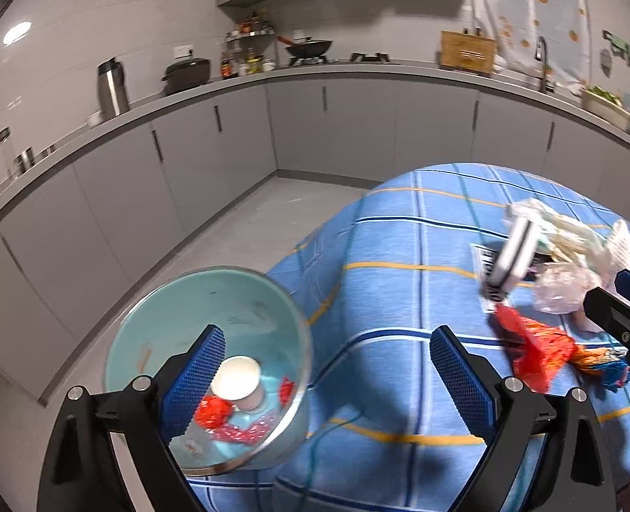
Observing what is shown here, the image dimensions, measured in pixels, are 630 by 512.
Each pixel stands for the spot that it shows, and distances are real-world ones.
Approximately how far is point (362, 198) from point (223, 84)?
4.145ft

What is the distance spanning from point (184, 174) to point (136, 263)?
479 millimetres

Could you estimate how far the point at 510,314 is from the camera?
0.166 m

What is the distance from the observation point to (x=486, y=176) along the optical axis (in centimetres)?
39.7

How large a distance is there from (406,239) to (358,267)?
66 millimetres

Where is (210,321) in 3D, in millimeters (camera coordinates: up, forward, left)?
(-87, 332, 139)

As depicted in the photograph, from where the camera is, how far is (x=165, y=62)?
1244mm

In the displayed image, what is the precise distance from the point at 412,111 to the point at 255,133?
3.076ft

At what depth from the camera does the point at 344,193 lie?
164.4 centimetres

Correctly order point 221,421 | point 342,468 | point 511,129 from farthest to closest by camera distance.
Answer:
point 511,129, point 221,421, point 342,468

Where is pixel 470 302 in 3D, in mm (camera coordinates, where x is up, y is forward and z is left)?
(-41, 205, -136)

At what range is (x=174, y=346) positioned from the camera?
0.311 meters

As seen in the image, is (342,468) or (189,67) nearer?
(342,468)

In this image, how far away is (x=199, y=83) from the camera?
4.035 feet

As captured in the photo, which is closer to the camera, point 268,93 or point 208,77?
point 208,77

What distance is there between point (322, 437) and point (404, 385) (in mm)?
82

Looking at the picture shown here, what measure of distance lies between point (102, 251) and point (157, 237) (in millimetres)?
303

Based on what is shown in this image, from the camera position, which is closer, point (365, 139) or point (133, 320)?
point (133, 320)

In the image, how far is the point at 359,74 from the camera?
1185 millimetres

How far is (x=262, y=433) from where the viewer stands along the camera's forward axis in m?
0.320

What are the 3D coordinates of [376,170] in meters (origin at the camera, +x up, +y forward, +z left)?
(0.511, 1.521, -0.365)

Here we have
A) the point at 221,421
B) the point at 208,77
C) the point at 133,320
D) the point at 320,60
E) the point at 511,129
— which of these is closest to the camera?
the point at 133,320

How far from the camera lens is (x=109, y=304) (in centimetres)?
94.2
